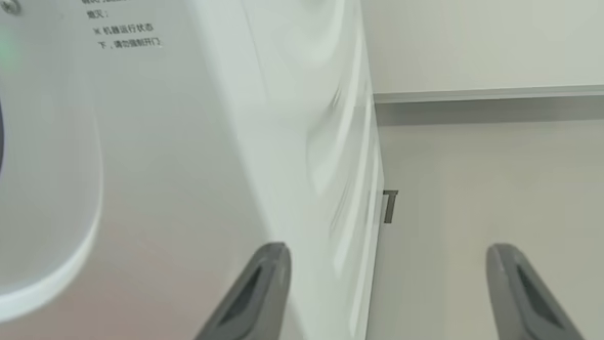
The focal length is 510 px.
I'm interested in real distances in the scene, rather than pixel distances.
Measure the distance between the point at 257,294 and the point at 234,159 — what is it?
188 millimetres

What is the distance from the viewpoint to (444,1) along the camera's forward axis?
81.1 cm

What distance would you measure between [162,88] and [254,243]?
0.339 feet

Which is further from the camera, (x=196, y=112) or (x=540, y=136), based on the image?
(x=540, y=136)

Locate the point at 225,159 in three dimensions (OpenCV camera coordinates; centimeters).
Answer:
(-4.1, -0.6, 27.8)

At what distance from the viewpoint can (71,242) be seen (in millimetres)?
354

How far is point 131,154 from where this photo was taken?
11.24 inches

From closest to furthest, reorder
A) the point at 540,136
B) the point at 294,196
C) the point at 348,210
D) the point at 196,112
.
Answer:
the point at 196,112, the point at 294,196, the point at 348,210, the point at 540,136

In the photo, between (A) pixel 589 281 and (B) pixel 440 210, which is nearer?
(A) pixel 589 281

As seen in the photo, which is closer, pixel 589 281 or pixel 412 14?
pixel 589 281

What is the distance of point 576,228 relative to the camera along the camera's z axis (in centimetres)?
67.5

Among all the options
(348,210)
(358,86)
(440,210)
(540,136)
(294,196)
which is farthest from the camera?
(540,136)

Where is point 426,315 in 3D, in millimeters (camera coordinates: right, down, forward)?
(155, 183, 606)

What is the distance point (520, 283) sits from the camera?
9.6 centimetres

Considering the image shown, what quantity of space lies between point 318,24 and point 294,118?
5.46 inches

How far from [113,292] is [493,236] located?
1.735 feet

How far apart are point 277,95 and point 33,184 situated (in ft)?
0.54

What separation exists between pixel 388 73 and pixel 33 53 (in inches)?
26.99

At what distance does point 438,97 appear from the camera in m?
0.90

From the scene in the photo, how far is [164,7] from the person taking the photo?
0.787 feet

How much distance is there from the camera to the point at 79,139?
303 mm

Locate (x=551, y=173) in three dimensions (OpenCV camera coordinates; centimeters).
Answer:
(40.7, 0.1, 79.0)

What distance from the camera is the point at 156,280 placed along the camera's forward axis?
343 mm
